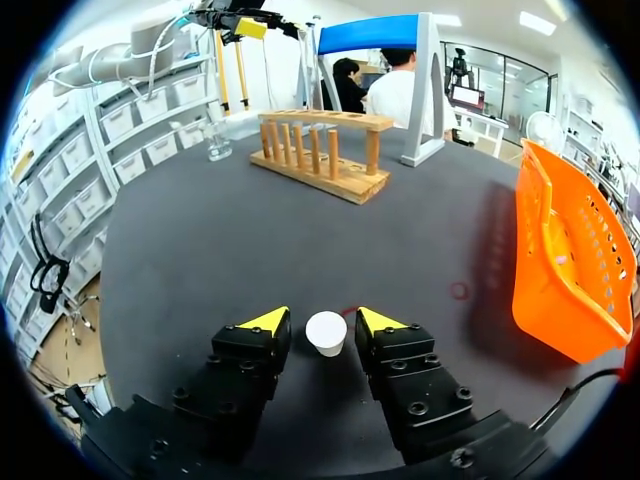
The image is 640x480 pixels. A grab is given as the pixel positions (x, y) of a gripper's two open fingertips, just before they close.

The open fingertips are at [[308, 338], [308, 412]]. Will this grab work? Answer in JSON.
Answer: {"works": false, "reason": "finger_hits_object"}

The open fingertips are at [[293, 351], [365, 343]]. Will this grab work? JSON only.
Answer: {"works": true}

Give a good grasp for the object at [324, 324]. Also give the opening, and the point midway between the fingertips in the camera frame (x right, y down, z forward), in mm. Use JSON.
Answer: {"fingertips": [[294, 347], [362, 333]], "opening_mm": 42, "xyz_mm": [3, 64, 114]}

